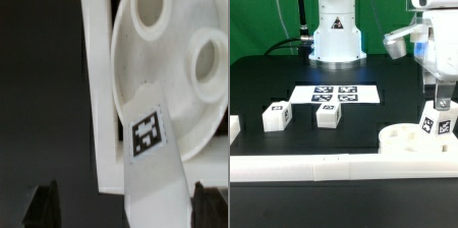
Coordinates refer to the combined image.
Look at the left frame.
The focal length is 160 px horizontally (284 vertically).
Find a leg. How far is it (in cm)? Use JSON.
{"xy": [151, 153], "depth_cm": 10.3}
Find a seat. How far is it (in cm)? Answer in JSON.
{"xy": [173, 61], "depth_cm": 15.1}
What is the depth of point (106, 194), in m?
0.202
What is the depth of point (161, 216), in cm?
9.1
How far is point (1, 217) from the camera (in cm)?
23.2
